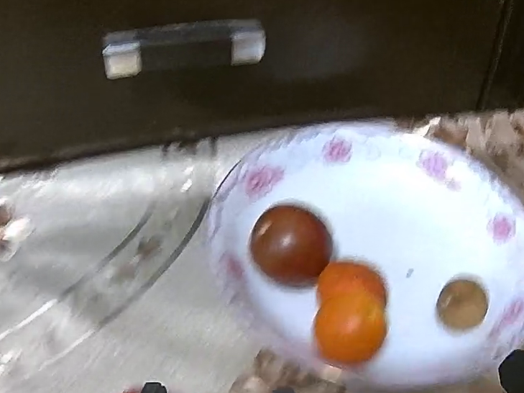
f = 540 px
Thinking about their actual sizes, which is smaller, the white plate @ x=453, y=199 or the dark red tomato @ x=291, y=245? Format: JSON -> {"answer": "dark red tomato"}
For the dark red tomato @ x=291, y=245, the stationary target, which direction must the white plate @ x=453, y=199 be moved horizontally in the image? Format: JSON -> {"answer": "left"}
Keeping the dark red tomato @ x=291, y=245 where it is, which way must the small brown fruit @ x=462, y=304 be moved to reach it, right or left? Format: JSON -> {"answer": "left"}
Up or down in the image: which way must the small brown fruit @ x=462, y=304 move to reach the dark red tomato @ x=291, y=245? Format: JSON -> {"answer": "up"}
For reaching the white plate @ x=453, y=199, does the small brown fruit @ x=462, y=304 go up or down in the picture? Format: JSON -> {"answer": "up"}
